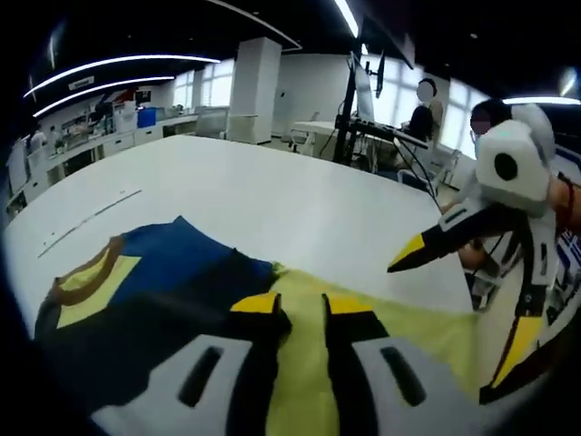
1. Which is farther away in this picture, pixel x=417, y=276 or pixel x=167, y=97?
pixel x=167, y=97
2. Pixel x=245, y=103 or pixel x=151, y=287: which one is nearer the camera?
pixel x=151, y=287
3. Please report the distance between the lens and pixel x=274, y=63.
3.320m
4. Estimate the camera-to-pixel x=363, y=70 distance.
0.573m
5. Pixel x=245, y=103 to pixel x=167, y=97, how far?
3.897m
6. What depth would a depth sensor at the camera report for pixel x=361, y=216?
0.297m
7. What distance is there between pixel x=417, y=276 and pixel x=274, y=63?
4.739m
